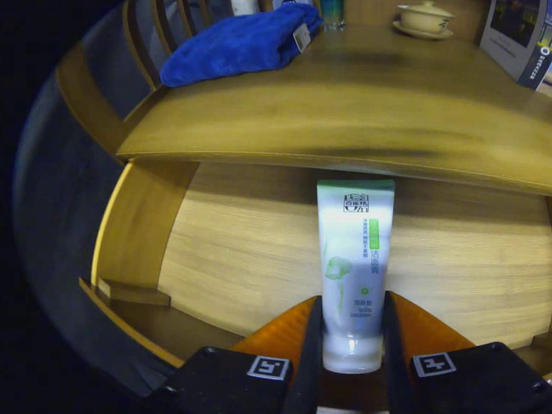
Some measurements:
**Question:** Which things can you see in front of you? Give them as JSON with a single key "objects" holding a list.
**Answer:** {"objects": ["squeeze tube", "folded towel", "lidded bowl on a saucer", "box", "wooden surface", "gripper fingers"]}

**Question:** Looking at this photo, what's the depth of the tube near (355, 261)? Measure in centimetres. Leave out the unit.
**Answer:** 11.2

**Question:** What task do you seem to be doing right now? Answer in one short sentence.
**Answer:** I seem to be moving a squeeze tube with my gripper near a wooden table or shelf.

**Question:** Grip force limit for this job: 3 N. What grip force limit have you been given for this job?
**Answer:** 3 N

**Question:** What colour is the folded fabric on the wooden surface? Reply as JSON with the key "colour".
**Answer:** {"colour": "blue"}

